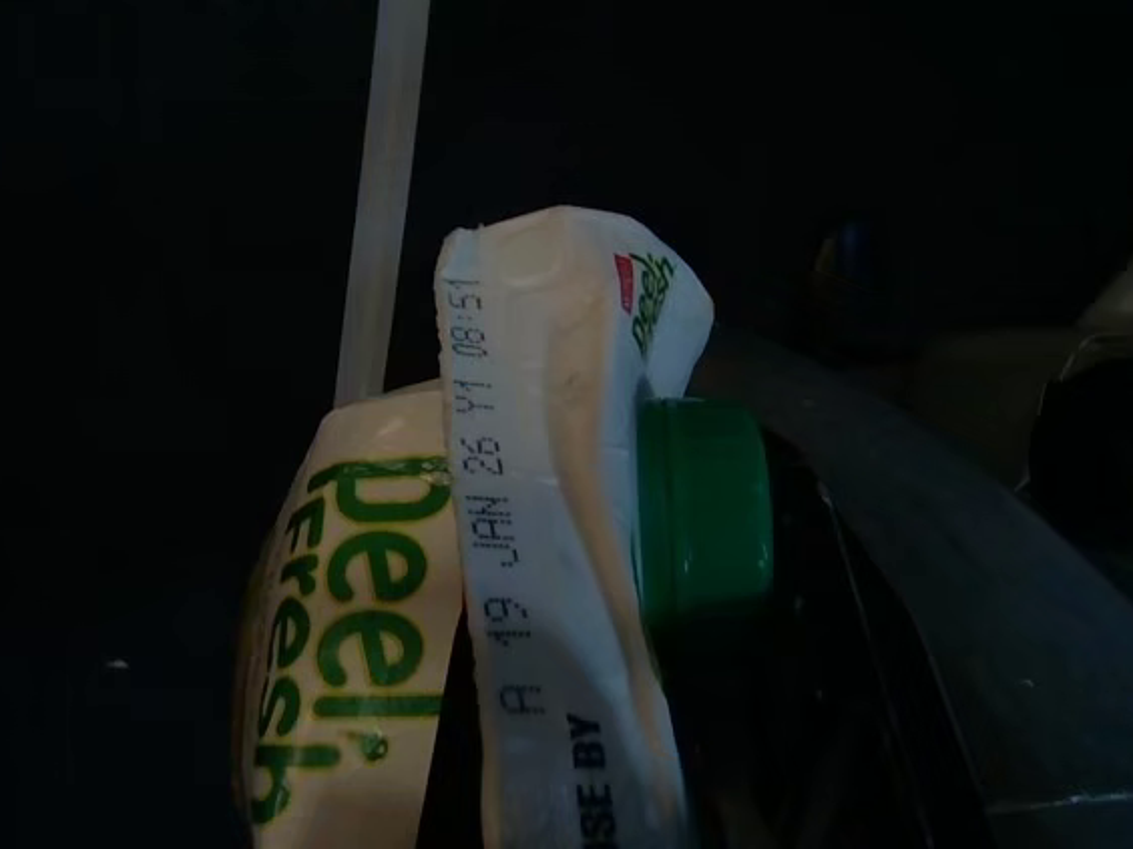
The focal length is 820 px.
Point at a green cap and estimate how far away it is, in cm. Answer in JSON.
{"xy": [704, 558], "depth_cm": 7.3}
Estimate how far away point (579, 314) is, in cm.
8.2
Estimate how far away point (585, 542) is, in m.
0.07
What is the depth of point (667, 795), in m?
0.06
